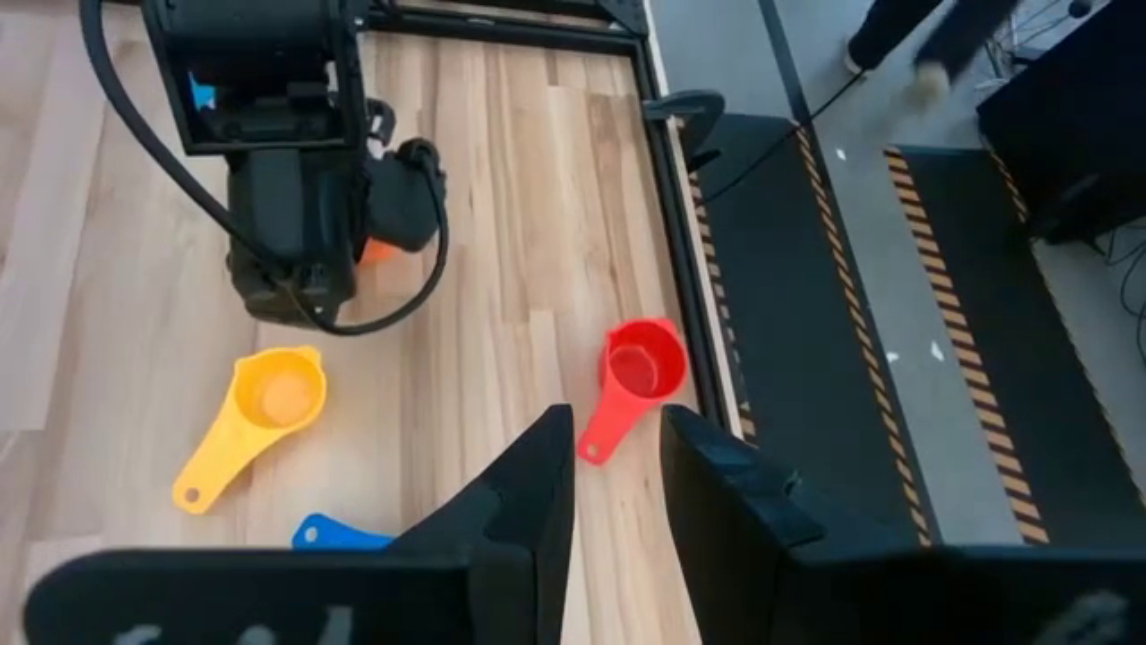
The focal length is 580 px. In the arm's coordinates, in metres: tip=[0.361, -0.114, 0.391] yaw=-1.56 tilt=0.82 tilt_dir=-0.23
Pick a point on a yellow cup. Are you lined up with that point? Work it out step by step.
Yellow cup: pixel (276, 393)
Going straight down, the gripper lands at: (457, 550)
Gap right in the image ~ -0.153 m
Gap up in the image ~ 0.112 m
Image right, in the arm's axes = (cos(yaw), sin(yaw)) = (cos(-1.56), sin(-1.56)) = (0.011, -1.000)
Image up, in the arm's axes = (-sin(yaw), cos(yaw)) = (1.000, 0.011)
Move = gap right * image right + gap up * image up = -0.153 * (0.011, -1.000) + 0.112 * (1.000, 0.011) = (0.110, 0.154) m
Goal = tip + move = (0.361, -0.114) + (0.110, 0.154) = (0.471, 0.040) m
Length of the move = sqrt(0.110**2 + 0.154**2) = 0.189 m
Lined up (within 0.02 m)? 0.189 >= 0.02, so no
